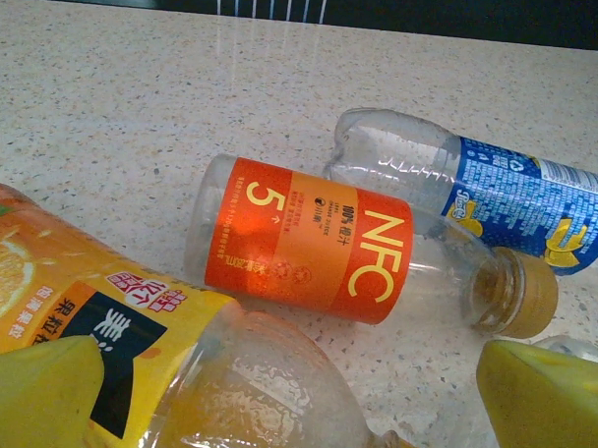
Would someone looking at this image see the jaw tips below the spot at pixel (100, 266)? yes
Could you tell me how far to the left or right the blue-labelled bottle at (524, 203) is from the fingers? 4.4 in right
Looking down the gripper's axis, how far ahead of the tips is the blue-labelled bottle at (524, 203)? 3.9 in
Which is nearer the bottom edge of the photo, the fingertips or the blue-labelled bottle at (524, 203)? the fingertips
